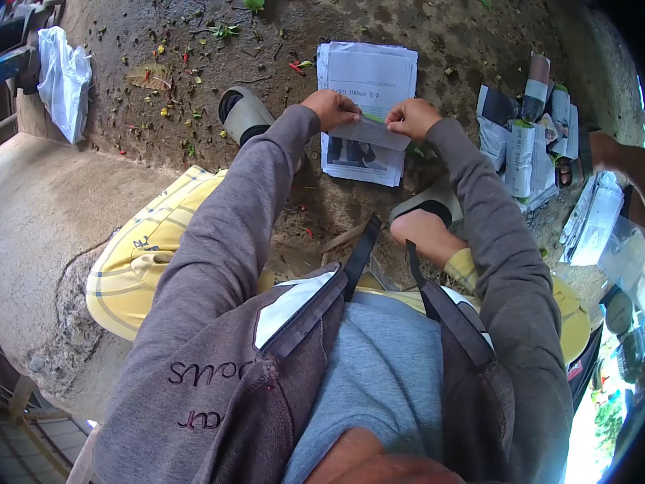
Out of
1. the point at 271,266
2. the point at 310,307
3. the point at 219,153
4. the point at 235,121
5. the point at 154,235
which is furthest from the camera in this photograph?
the point at 271,266

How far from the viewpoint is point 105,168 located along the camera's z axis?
544 mm

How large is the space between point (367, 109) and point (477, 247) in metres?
0.331

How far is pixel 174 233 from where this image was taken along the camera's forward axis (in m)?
0.283

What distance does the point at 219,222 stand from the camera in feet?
0.852

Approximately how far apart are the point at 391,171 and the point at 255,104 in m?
0.323

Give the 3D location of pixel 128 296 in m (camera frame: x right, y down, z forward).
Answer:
(-0.235, 0.067, 0.229)

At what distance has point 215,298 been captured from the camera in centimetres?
21.0

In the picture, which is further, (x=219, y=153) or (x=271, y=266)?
(x=271, y=266)

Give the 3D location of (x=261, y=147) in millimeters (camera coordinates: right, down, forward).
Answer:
(-79, -125, 303)

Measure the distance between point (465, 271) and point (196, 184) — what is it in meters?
0.486

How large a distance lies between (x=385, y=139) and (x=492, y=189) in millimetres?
236

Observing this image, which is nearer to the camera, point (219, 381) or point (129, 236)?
point (219, 381)

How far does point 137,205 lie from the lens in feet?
1.549

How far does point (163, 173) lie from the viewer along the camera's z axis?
1.982 ft

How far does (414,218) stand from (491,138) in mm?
242

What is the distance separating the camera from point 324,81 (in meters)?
0.417

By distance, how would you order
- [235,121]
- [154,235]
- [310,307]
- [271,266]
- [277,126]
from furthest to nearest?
[271,266] > [235,121] > [277,126] > [154,235] > [310,307]

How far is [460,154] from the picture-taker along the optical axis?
278mm

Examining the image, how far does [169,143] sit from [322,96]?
0.485 metres

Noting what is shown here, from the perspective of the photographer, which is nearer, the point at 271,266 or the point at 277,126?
the point at 277,126

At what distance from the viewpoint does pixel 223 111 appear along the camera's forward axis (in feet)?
1.499

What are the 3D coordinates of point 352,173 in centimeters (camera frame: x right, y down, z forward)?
(6.6, -14.7, 51.8)
